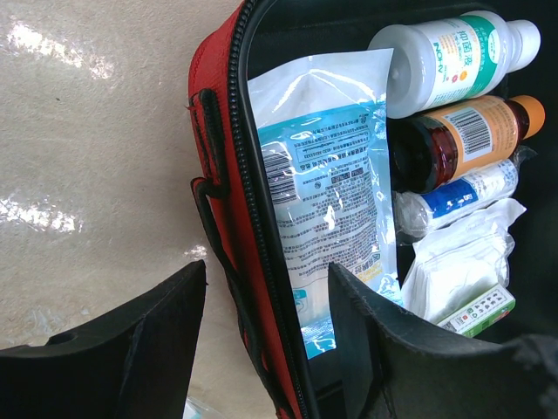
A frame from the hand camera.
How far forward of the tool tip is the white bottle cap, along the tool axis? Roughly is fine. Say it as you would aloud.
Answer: one hundred twenty millimetres
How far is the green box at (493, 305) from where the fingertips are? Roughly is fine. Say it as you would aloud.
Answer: one hundred seventy-four millimetres
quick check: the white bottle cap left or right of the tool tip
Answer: right
